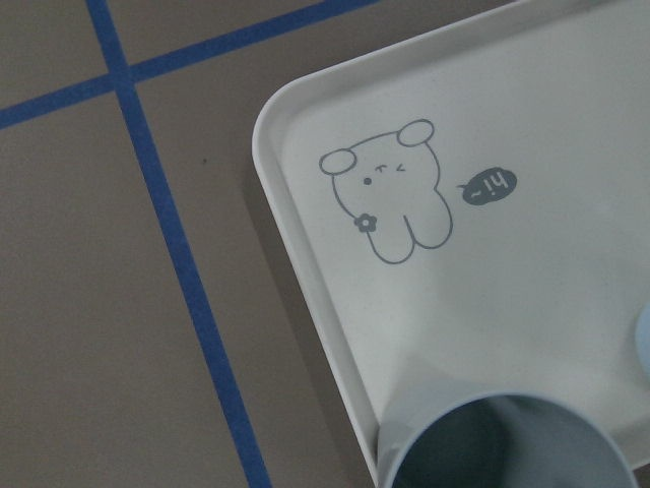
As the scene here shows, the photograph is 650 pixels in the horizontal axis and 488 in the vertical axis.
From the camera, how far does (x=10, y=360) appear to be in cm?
21.9

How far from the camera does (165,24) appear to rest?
0.787 ft

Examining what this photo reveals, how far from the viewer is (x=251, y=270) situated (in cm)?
22.6

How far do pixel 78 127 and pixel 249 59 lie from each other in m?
0.091

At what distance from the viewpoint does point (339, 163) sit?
0.757 feet

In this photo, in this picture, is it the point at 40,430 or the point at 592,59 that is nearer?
the point at 40,430

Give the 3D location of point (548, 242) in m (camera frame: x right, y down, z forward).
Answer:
(0.108, -0.002, 0.229)

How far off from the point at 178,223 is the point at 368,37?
13.4 centimetres

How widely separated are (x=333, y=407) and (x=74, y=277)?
5.38 inches

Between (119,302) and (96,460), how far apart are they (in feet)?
0.235

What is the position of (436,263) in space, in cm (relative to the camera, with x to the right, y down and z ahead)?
(5.3, 0.8, 22.6)

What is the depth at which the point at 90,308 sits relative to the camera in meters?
0.222

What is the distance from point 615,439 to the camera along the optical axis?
21.8 cm

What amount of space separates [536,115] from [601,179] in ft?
0.147

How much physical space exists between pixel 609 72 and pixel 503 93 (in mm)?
57

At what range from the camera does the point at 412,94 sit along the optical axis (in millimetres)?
236

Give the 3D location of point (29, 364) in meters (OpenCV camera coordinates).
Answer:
(-0.137, 0.055, 0.219)

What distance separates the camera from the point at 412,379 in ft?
0.719

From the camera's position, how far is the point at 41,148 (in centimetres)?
23.1
